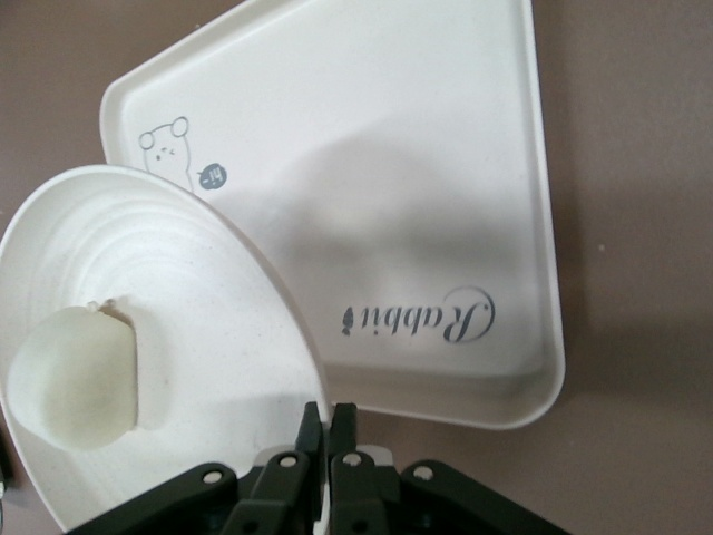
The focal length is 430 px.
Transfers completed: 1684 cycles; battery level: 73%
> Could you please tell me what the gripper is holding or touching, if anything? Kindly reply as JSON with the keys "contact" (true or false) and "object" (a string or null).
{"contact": true, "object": "rim of the round white plate"}
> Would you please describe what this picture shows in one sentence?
A black gripper is at the edge of a round white plate with a pale, rounded bun-like item on it, which overlaps a white rectangular tray with a cartoon animal and lettering, all on a brownish surface.
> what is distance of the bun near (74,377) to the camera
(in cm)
About 17.8 centimetres
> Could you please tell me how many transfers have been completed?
1684 transfer cycles have been completed.
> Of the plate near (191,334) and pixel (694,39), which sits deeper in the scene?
The plate near (191,334)
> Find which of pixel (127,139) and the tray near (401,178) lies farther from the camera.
Pixel (127,139)
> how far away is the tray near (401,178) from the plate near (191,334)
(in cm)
About 12.0 centimetres
